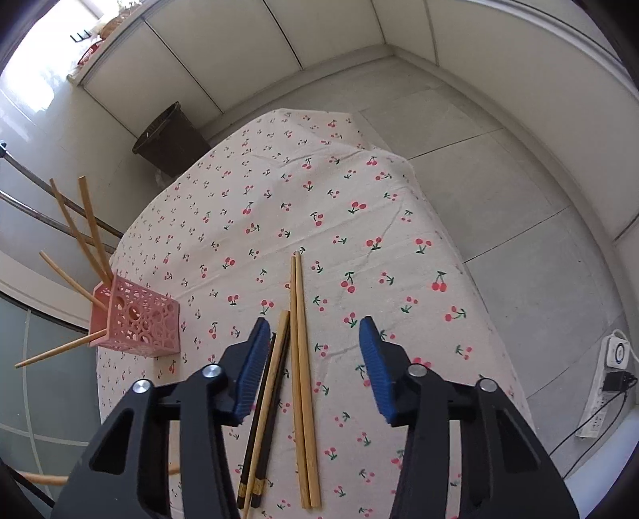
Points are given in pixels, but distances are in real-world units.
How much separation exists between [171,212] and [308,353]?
33.5cm

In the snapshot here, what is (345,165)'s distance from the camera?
26.2 centimetres

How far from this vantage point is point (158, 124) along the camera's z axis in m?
0.765

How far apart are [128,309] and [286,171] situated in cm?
24.0

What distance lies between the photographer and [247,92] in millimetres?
858

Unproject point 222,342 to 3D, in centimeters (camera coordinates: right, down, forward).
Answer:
(-9.5, 8.1, 23.1)

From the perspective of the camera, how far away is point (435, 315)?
0.168 metres

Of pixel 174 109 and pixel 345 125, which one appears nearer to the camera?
pixel 345 125

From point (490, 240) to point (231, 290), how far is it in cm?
47.4

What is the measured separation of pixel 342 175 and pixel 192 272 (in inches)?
8.57

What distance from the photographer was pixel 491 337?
0.148m

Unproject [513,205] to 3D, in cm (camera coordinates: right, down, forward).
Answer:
(44.0, -12.9, 40.1)

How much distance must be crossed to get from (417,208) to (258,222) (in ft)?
0.551

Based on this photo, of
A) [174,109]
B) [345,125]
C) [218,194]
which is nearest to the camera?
[218,194]

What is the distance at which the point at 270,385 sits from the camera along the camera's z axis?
0.189 m

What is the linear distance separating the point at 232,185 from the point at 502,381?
0.372m

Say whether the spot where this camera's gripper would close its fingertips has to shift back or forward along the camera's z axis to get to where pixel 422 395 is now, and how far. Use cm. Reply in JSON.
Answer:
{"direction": "back", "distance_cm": 6.5}

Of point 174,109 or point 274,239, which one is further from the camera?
point 174,109

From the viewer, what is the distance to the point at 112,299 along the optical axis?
0.181 metres

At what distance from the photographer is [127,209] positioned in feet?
2.355

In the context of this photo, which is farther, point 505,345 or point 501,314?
point 501,314

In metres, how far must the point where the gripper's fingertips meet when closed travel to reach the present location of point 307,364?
0.076

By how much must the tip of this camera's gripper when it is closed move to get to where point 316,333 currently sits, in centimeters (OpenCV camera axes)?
(0.0, 2.2, 7.0)

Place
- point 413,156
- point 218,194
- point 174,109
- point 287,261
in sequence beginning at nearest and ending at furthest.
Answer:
1. point 287,261
2. point 218,194
3. point 413,156
4. point 174,109

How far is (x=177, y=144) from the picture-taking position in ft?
2.373

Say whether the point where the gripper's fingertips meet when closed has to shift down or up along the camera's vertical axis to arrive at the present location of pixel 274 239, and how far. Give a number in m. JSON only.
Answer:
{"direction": "up", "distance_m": 0.062}

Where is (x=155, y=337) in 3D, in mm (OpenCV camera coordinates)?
(-179, 83, 224)
